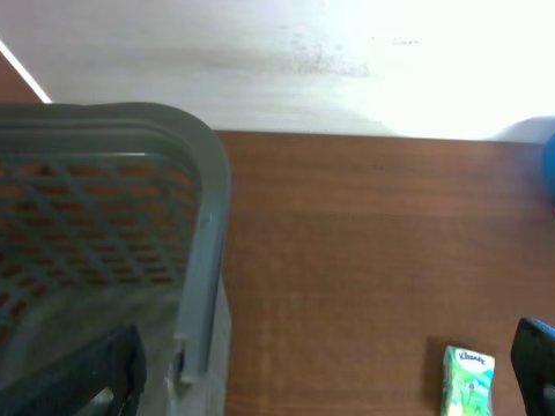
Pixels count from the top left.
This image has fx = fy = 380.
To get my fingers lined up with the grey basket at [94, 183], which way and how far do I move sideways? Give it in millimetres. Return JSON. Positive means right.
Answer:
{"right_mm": -178}
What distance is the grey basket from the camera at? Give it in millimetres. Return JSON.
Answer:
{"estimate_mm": 281}
